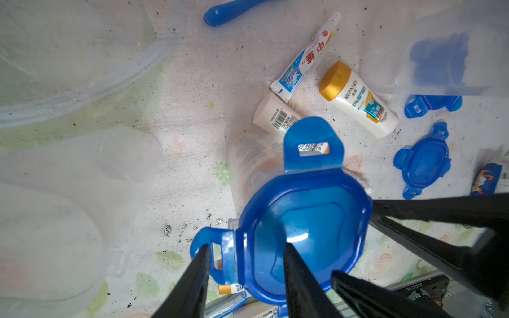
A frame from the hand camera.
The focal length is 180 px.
**Question:** Distance from the end of the fingers to the blue lid at (423, 161), please.
**Answer:** 35.5 cm

